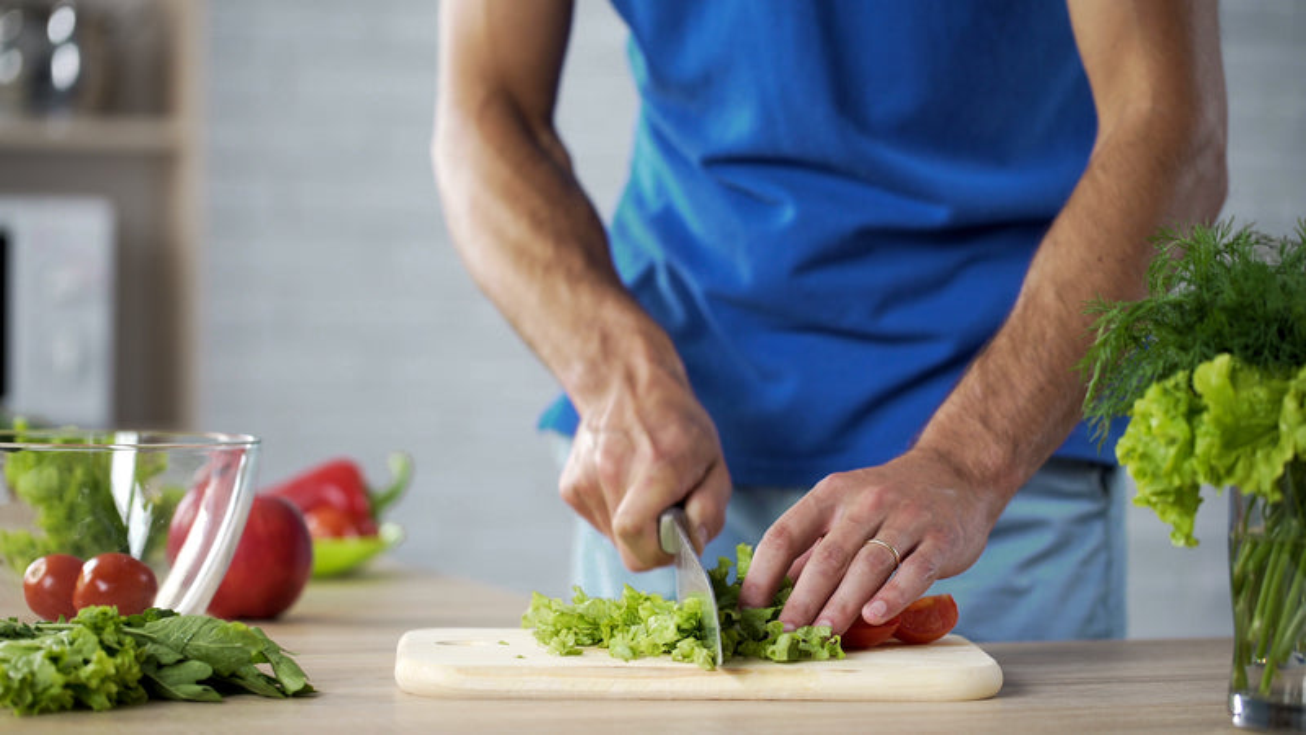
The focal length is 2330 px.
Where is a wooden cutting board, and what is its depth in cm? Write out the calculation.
Location: (679, 681)
Endpoints: (395, 667), (998, 677)
Apparent span = sqrt((998 - 395)^2 + (677 - 667)^2) = 603 px
Actual span: about 32.2 cm
Depth = focal length * actual span / apparent span = 2330 * 32.2 / 603 = 124.4 cm
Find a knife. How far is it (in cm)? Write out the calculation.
Location: (691, 572)
Endpoints: (666, 510), (720, 663)
Apparent span = sqrt((720 - 666)^2 + (663 - 510)^2) = 162 px
Actual span: about 9.4 cm
Depth = focal length * actual span / apparent span = 2330 * 9.4 / 162 = 135.2 cm
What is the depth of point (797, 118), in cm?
172.0
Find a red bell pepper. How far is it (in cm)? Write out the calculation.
Location: (345, 492)
Endpoints: (266, 494), (407, 487)
Apparent span = sqrt((407 - 266)^2 + (494 - 487)^2) = 141 px
Actual span: about 12.4 cm
Depth = focal length * actual span / apparent span = 2330 * 12.4 / 141 = 204.9 cm
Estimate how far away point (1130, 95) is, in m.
1.555
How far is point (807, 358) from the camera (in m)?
1.744
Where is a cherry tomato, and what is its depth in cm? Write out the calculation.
Location: (115, 583)
Endpoints: (77, 582), (157, 585)
Apparent span = sqrt((157 - 77)^2 + (585 - 582)^2) = 80 px
Actual span: about 4.5 cm
Depth = focal length * actual span / apparent span = 2330 * 4.5 / 80 = 131.1 cm
